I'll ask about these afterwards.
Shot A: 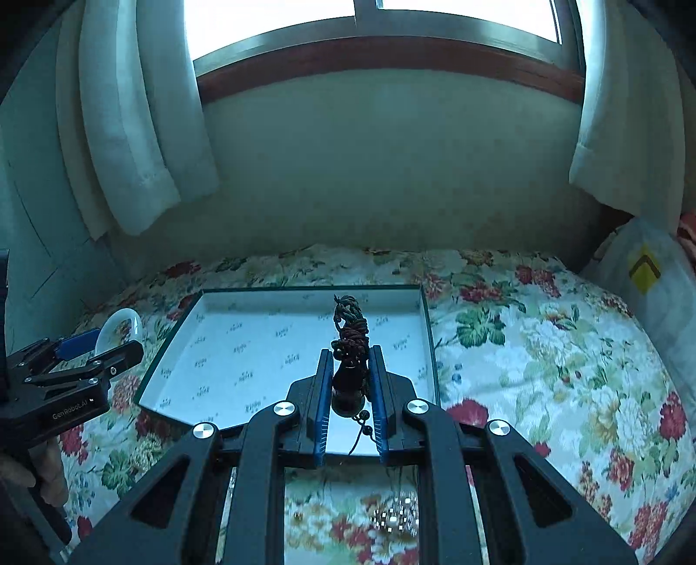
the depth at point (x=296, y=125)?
It's 42.6cm away.
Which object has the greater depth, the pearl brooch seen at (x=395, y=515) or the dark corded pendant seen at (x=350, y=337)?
I'd go with the pearl brooch.
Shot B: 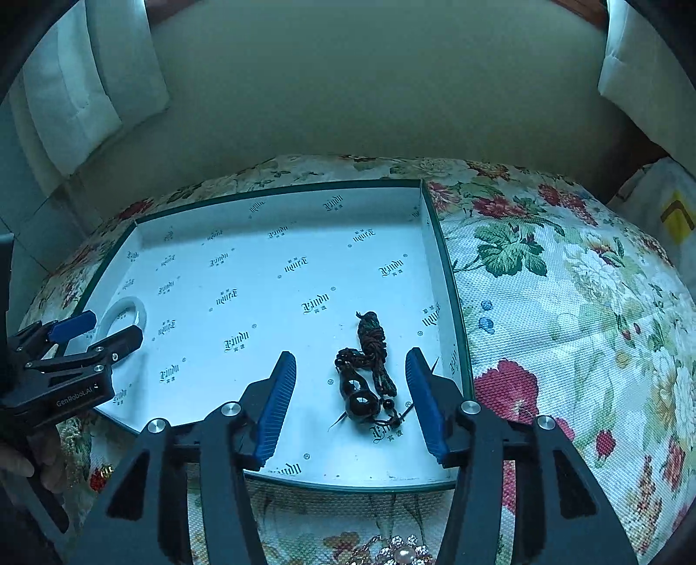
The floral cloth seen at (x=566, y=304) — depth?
Roughly 15.5cm from the viewpoint.
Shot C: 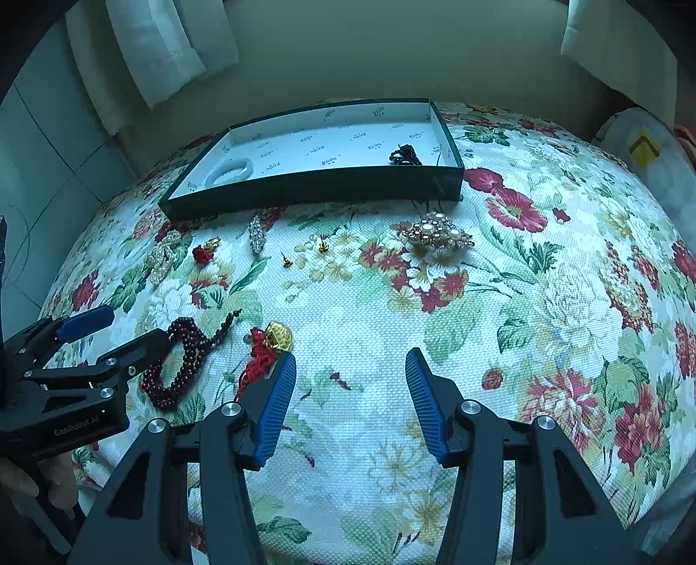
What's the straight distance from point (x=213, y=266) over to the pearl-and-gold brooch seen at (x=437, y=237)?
Straight line: 18.7cm.
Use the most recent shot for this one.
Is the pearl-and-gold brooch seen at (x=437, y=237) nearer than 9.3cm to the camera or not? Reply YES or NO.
NO.
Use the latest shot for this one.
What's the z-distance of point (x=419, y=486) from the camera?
The camera is 10.7cm from point (x=419, y=486).
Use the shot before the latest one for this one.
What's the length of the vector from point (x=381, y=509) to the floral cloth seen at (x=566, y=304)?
18.6cm or so.
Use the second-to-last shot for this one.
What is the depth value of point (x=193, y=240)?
It's about 24.3cm away.
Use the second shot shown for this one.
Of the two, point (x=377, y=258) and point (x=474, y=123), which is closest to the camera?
Point (x=377, y=258) is closer to the camera.
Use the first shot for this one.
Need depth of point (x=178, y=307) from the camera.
Around 43.3cm.
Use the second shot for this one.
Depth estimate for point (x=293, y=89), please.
Roughly 32.5cm.
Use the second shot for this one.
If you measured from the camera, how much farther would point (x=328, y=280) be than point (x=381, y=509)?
Approximately 9.2cm.
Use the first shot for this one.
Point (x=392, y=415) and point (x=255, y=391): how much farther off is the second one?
About 19.2cm further away.
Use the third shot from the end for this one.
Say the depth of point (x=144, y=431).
Depth: 21.8cm.
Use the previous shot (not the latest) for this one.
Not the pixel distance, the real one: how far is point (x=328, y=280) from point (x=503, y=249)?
My estimate is 14.5cm.
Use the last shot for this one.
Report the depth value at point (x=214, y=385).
Looks like 15.4cm.
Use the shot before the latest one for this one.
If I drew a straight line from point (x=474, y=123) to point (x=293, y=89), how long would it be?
30.3cm or so.
